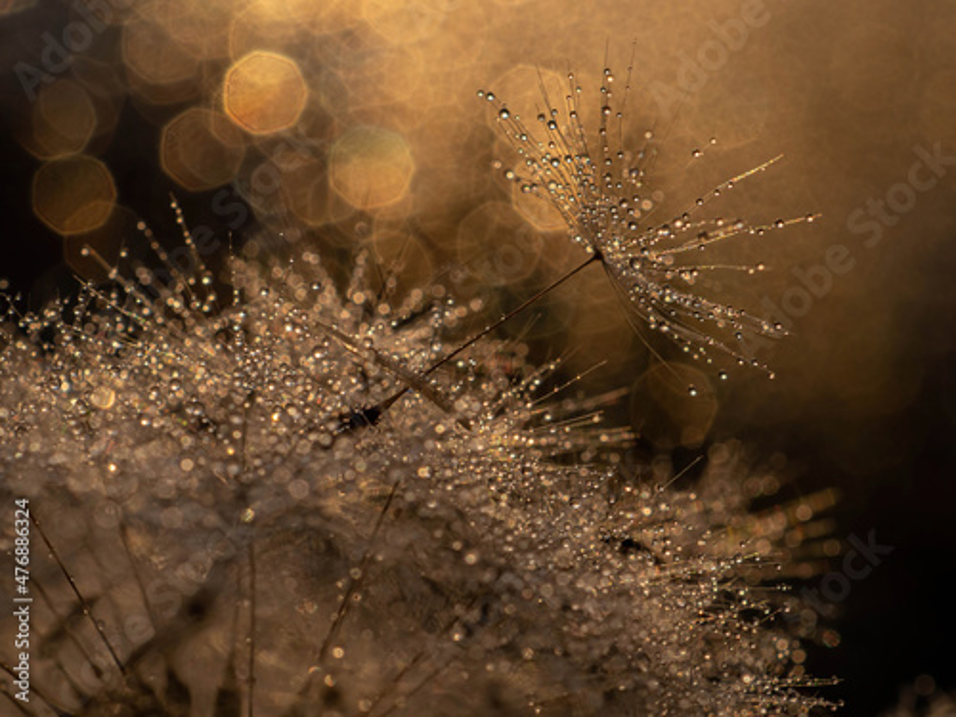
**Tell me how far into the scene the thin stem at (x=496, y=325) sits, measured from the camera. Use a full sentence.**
From the lens, the thin stem at (x=496, y=325) is about 42 mm away.

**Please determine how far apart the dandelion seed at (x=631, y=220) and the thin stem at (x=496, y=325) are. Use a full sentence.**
distance from the dandelion seed at (x=631, y=220) to the thin stem at (x=496, y=325) is roughly 7 mm

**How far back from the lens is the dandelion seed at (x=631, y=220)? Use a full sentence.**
In camera coordinates, the dandelion seed at (x=631, y=220) has a depth of 45 mm.

